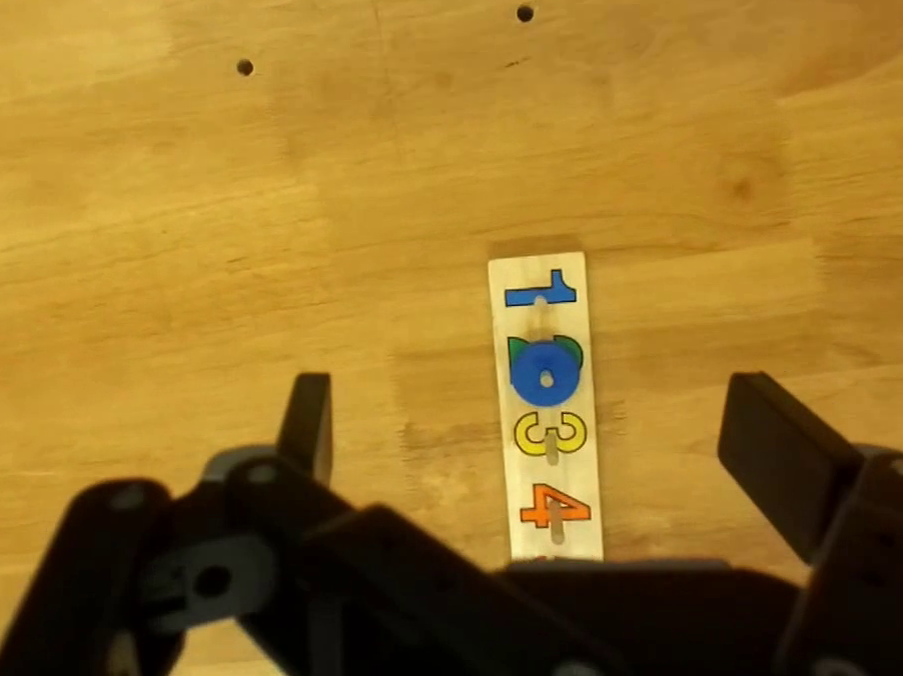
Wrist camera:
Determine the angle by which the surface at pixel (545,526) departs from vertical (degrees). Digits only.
87
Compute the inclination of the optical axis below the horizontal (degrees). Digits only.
77
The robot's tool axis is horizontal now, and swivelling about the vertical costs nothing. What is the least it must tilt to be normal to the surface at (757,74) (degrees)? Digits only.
90
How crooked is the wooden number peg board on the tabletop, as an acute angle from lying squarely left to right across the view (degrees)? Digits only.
85
